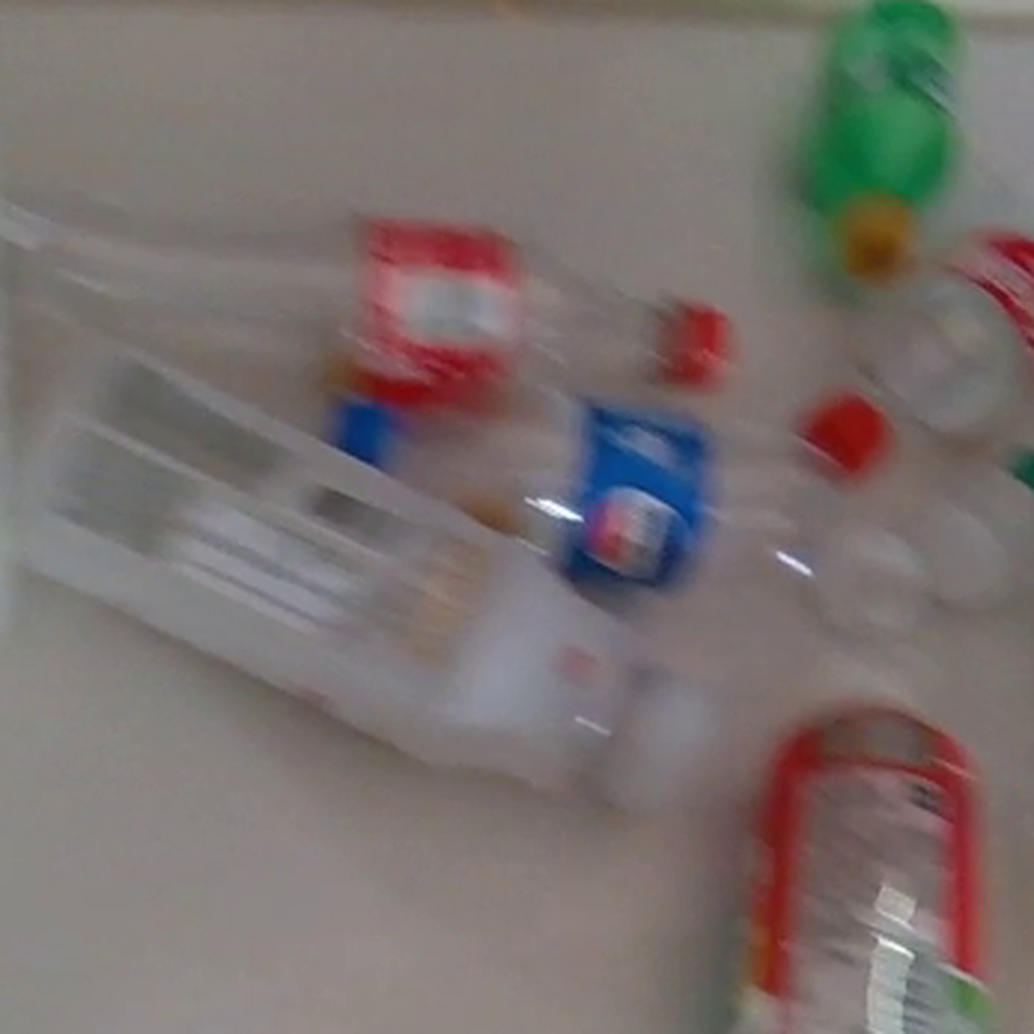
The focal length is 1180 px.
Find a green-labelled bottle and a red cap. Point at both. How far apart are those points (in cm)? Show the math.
Green-labelled bottle: at (886, 141), depth ≈ 47.1 cm
Red cap: at (698, 335), depth ≈ 40.3 cm
Offset across the image ≈ 13.5 cm
Depth offset = 47.1 - 40.3 = 6.8 cm
Total distance = sqrt(offset across the image^2 + depth offset^2) = sqrt(13.5^2 + 6.8^2) = 15.1 cm
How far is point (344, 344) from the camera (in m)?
0.371
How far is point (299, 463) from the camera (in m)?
0.314
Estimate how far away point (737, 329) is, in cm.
47.0
